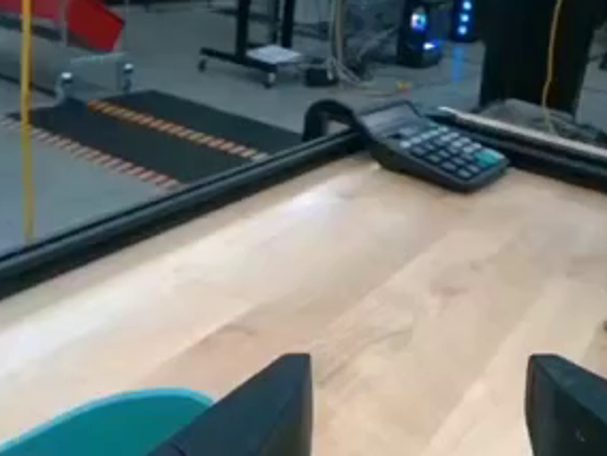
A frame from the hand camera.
depth from camera for the surface at (364, 262)
Give it in millimeters. -> Around 501 mm.
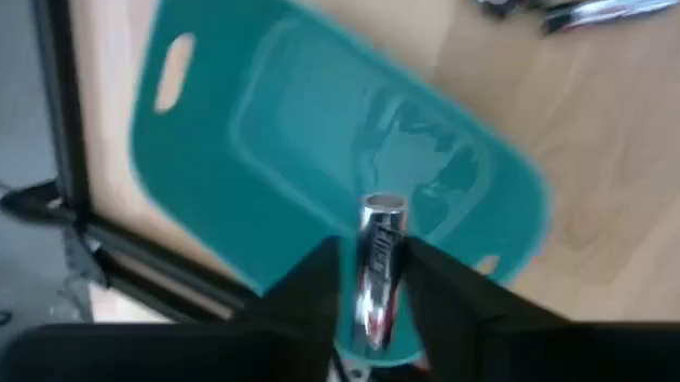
depth from camera for the surface at (449, 223)
Give it in millimeters. -> Around 229 mm.
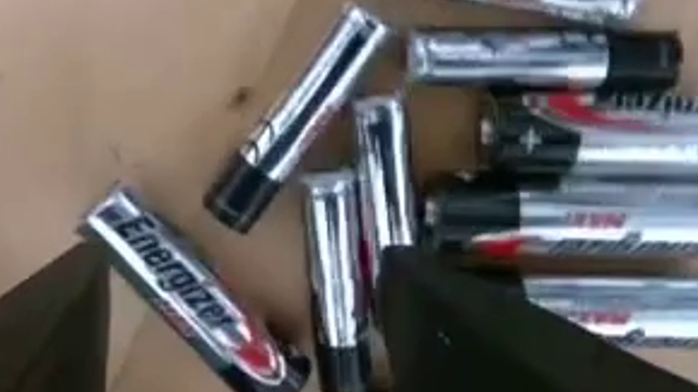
depth from camera for the surface at (506, 126)
Give it in millimeters. -> Around 132 mm.
